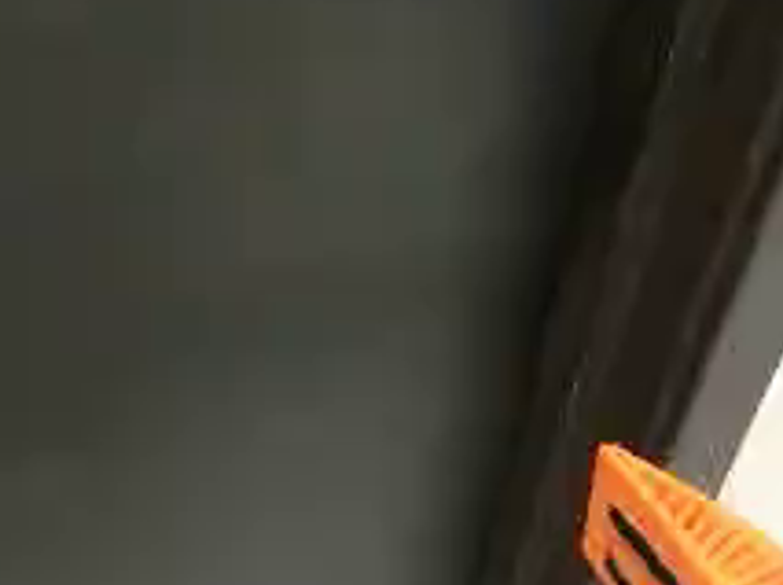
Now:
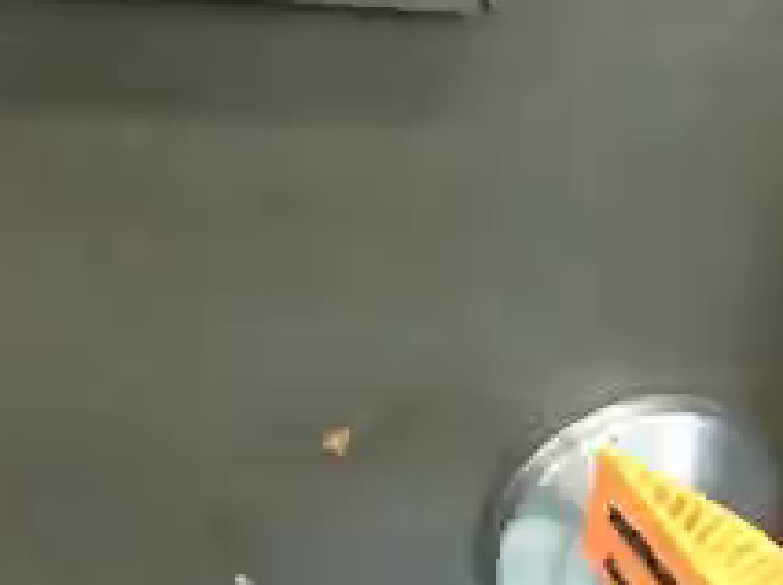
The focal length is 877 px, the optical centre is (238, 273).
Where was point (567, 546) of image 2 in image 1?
out of view
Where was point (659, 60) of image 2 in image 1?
out of view
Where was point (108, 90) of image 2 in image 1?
out of view
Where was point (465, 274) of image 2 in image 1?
out of view
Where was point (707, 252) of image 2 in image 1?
out of view
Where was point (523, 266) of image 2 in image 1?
out of view
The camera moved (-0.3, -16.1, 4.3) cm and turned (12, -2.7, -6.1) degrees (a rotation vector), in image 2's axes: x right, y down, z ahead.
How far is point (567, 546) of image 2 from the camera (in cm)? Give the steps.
In image 1: out of view, so can't triangulate
Depth ≈ 26.8 cm
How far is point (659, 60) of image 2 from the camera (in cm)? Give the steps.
In image 1: out of view, so can't triangulate
Depth ≈ 22.5 cm
